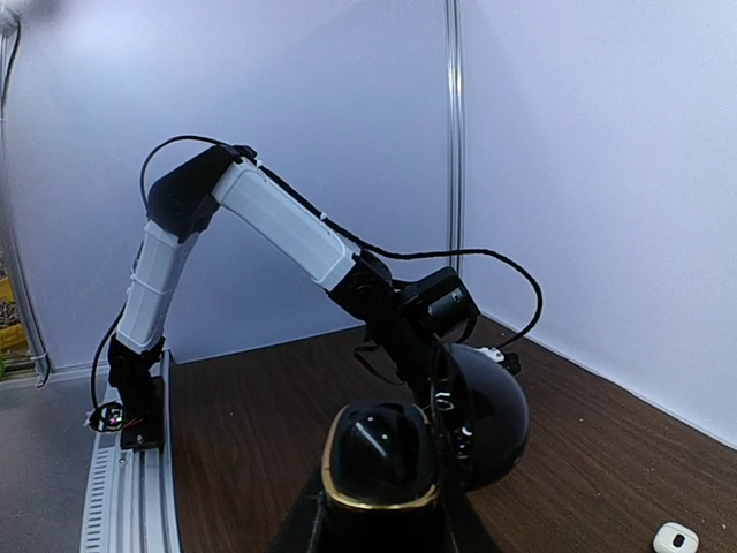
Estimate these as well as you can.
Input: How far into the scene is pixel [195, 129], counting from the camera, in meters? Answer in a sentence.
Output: I'd say 0.66 metres.
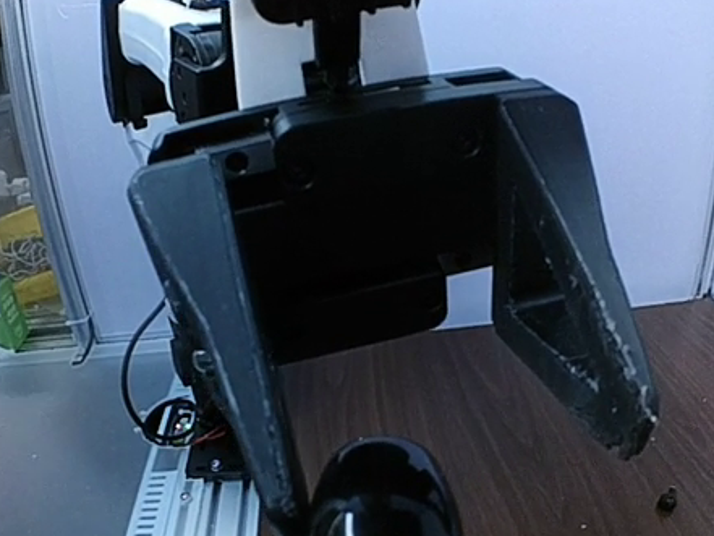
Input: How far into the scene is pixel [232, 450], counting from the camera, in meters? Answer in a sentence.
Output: I'd say 0.53 metres.
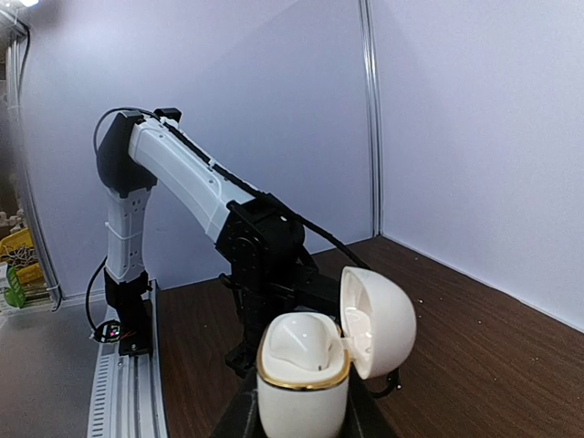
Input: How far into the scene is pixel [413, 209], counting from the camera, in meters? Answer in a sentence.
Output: I'd say 0.87 metres.
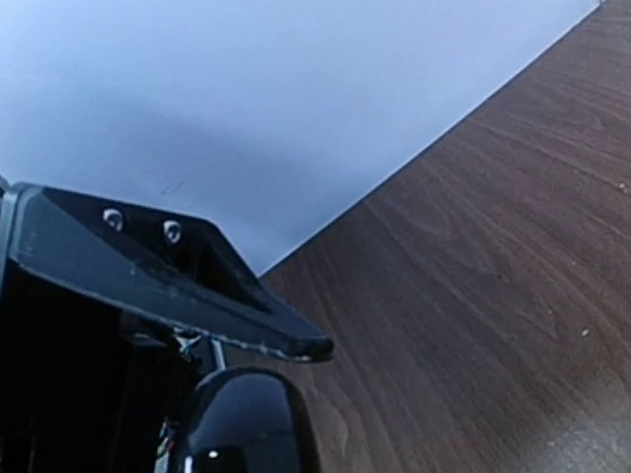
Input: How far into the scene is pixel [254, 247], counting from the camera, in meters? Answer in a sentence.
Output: I'd say 0.76 metres.
